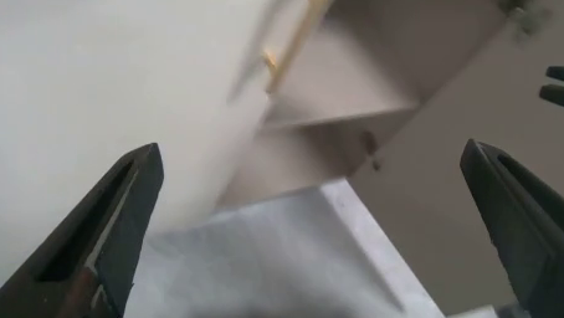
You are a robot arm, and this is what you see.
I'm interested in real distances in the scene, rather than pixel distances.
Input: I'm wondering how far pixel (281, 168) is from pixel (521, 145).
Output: Approximately 44.8 centimetres
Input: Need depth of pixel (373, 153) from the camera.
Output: Approximately 94.1 centimetres
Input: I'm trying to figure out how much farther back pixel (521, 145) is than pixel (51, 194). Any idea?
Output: Approximately 12.2 centimetres
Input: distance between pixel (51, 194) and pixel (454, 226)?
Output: Approximately 71.4 centimetres
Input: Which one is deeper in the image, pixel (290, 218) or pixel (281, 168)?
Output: Pixel (290, 218)
